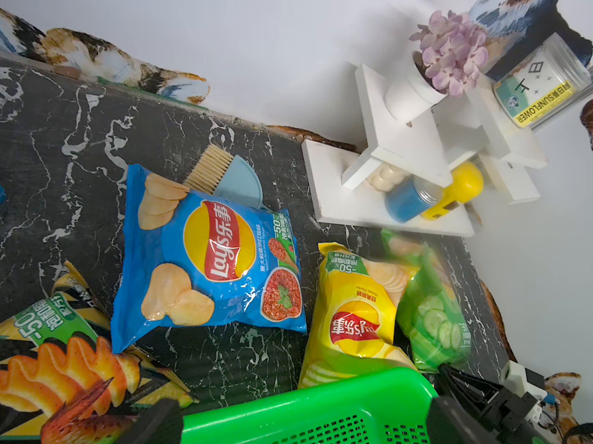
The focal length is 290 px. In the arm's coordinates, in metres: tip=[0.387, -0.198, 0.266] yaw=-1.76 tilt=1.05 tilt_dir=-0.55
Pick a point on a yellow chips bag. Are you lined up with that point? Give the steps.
Yellow chips bag: pixel (349, 348)
Where the gripper would land if it went straight down: (176, 411)
Gap right in the image ≈ 0.169 m
Gap up in the image ≈ 0.061 m
Image right, in the arm's axes = (cos(yaw), sin(yaw)) = (cos(-1.76), sin(-1.76)) = (-0.188, -0.982)
Image up, in the arm's axes = (-sin(yaw), cos(yaw)) = (0.982, -0.188)
Move = gap right × image right + gap up × image up = 0.169 × (-0.188, -0.982) + 0.061 × (0.982, -0.188) = (0.028, -0.177) m
Goal = tip + move = (0.387, -0.198) + (0.028, -0.177) = (0.415, -0.375) m
Length of the move = √(0.028² + (-0.177)²) = 0.179 m
Lined up (within 0.02 m)? 0.179 ≥ 0.02, so no
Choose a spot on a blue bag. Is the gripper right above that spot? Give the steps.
Blue bag: pixel (232, 245)
Where the gripper would land if it went straight down: (176, 411)
Gap right in the image ≈ 0.014 m
Gap up in the image ≈ 0.142 m
Image right, in the arm's axes = (cos(yaw), sin(yaw)) = (cos(-1.76), sin(-1.76)) = (-0.188, -0.982)
Image up, in the arm's axes = (-sin(yaw), cos(yaw)) = (0.982, -0.188)
Move = gap right × image right + gap up × image up = 0.014 × (-0.188, -0.982) + 0.142 × (0.982, -0.188) = (0.137, -0.040) m
Goal = tip + move = (0.387, -0.198) + (0.137, -0.040) = (0.524, -0.238) m
Length of the move = √(0.137² + (-0.040)²) = 0.143 m
Lined up (within 0.02 m)? 0.143 ≥ 0.02, so no
